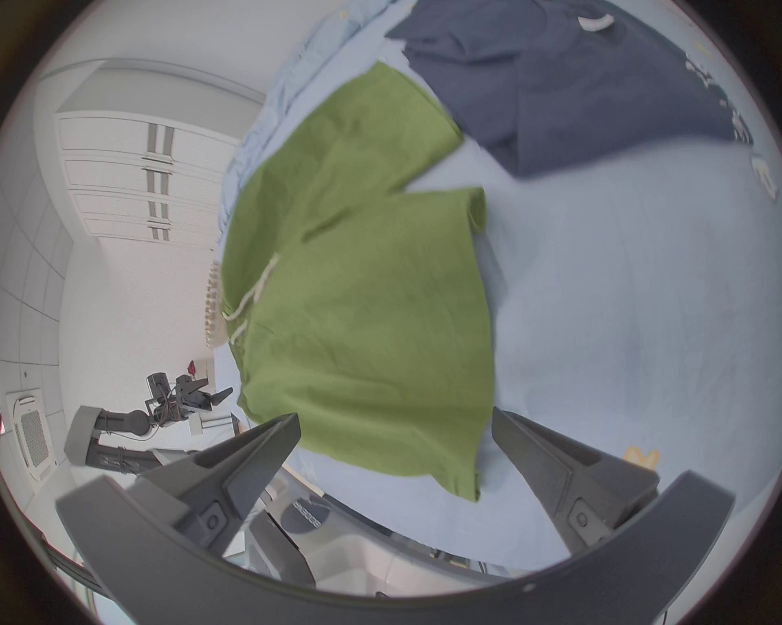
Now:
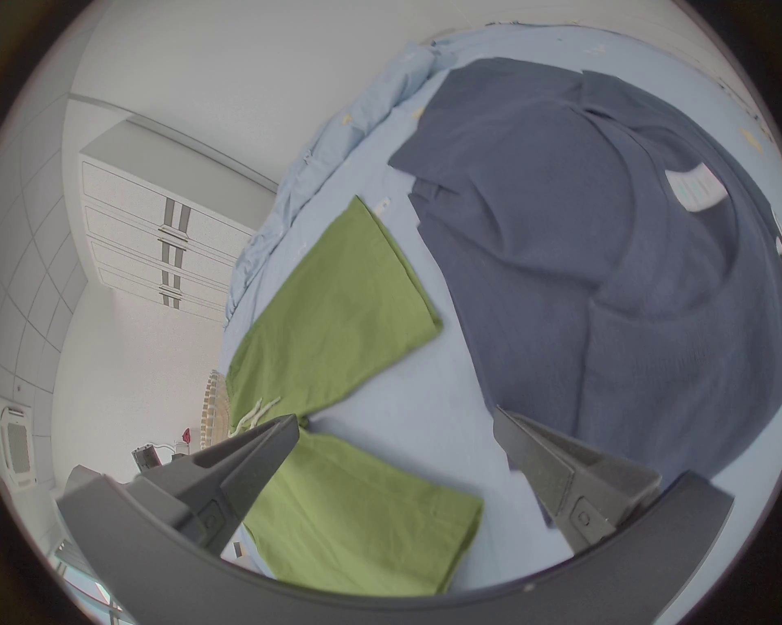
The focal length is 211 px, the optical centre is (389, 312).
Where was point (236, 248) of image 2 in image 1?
[223, 162]
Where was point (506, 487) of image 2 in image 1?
[480, 167]
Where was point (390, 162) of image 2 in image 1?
[387, 35]
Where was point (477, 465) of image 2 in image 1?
[455, 162]
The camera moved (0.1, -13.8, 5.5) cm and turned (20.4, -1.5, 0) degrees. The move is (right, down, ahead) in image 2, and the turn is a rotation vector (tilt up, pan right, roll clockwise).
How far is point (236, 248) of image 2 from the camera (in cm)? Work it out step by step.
Match in image 1: (223, 162)
Lens distortion: too large to triangulate
Depth by eye ~ 125.7 cm
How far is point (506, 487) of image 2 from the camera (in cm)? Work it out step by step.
Match in image 1: (480, 167)
Lens distortion: too large to triangulate
Depth by eye ~ 8.0 cm
